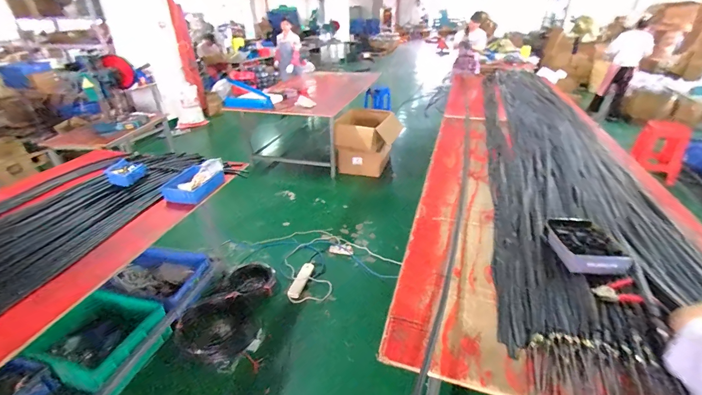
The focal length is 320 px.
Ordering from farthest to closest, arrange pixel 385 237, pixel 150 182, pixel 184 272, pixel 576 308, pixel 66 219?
pixel 385 237
pixel 184 272
pixel 150 182
pixel 66 219
pixel 576 308

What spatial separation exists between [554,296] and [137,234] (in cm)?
171.9

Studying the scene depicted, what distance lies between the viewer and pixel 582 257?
1.154 m

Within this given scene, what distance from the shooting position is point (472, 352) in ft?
3.016

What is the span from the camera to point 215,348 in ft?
5.737

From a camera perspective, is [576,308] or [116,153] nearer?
[576,308]

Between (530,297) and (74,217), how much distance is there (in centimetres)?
201.7

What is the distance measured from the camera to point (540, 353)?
2.927 ft

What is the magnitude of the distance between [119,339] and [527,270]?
1993 millimetres

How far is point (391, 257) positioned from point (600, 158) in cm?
145.6

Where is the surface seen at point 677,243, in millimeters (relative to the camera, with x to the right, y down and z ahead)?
(1303, 185, 1294)

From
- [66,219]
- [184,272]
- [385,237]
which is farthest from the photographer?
[385,237]

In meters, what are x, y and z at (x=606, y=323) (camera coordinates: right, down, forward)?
(0.729, 0.360, 0.924)

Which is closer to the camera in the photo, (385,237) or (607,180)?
(607,180)

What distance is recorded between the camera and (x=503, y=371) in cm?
86.8

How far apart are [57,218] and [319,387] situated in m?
1.527

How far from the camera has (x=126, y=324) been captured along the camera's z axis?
175.7cm

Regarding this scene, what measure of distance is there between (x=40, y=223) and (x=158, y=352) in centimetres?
82.7

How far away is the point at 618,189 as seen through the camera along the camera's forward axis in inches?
64.23

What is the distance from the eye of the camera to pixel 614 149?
2.004m

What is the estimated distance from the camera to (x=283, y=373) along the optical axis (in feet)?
5.510

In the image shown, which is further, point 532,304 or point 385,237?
point 385,237

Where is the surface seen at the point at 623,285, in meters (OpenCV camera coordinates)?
(0.879, 0.284, 1.047)
